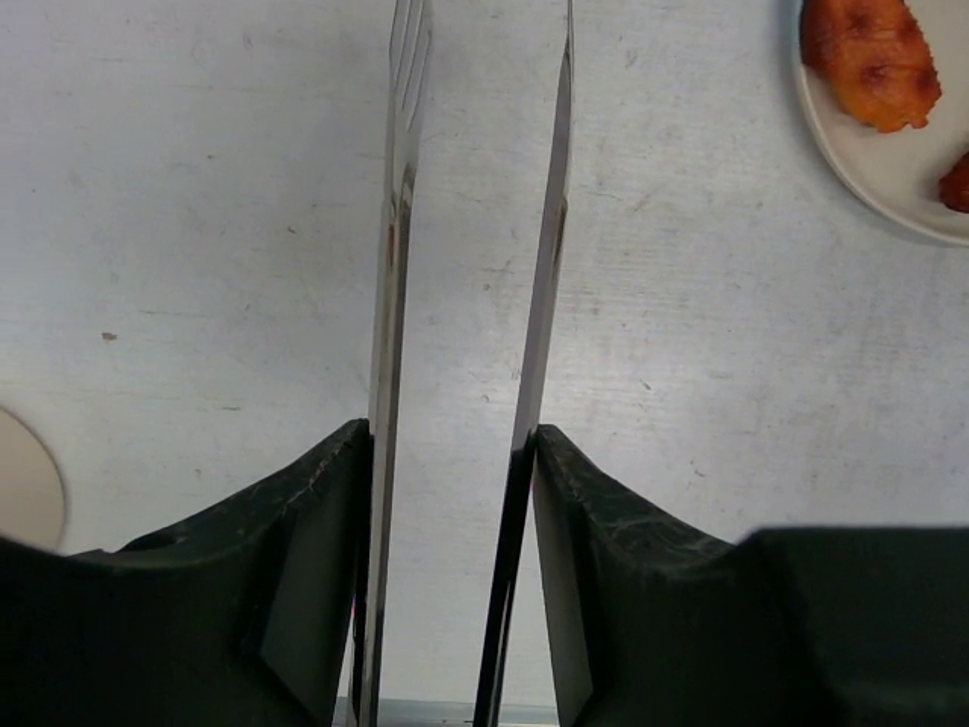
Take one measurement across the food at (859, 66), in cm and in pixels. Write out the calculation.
Real size ≈ 4.7 cm
Endpoints: (810, 66), (934, 66)
Apparent size = 934 − 810 = 124 px
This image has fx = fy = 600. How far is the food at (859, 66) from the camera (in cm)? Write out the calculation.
Depth = focal length × real size ÷ apparent size = 600 × 4.7 ÷ 124 = 22.7 cm
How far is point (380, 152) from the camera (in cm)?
26.9
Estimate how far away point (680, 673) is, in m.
0.051
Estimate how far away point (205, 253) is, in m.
0.280
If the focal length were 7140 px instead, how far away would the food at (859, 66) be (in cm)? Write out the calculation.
Depth = focal length × real size ÷ apparent size = 7140 × 4.7 ÷ 124 = 270.6 cm
